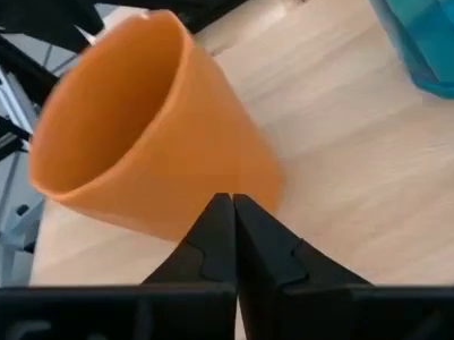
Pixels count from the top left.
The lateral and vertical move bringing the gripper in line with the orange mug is 2.8cm left and 1.4cm up.
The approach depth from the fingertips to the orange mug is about 1.8cm.
